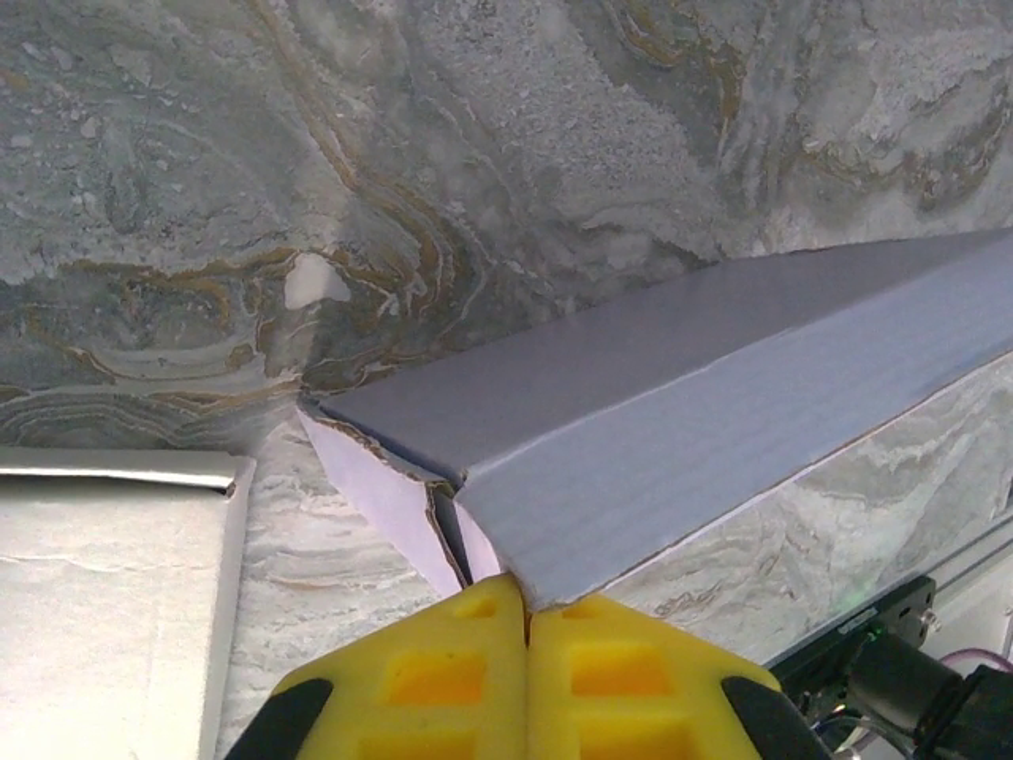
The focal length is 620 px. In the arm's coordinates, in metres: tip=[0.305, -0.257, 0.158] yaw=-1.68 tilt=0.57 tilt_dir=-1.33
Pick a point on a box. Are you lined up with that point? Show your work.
Box: pixel (554, 455)
Spot straight below the gripper: (330, 416)
Offset right in the picture ≈ 0.013 m
Offset up in the picture ≈ 0.019 m (as if seen from straight overhead; perspective puts the point's pixel below the landing spot)
Picture right, in the arm's axes = (cos(yaw), sin(yaw)) = (cos(-1.68), sin(-1.68)) = (-0.109, -0.994)
Picture up, in the arm's axes = (-sin(yaw), cos(yaw)) = (0.994, -0.109)
Move = offset right · picture right + offset up · picture up = 0.013 · (-0.109, -0.994) + 0.019 · (0.994, -0.109) = (0.017, -0.015) m
Target = tip + move = (0.305, -0.257) + (0.017, -0.015) = (0.322, -0.272) m
Distance to move = √(0.017² + (-0.015)²) = 0.023 m
Lined up (within 0.02 m)? 0.023 ≥ 0.02, so no
